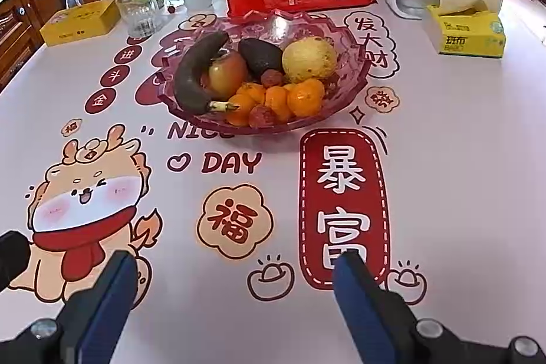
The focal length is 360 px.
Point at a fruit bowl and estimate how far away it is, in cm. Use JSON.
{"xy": [281, 28], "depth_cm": 53.1}
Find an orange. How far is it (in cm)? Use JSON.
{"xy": [278, 94], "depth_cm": 42.7}
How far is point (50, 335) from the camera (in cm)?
6.9
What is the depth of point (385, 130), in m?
0.430
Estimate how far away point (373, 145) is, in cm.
41.7
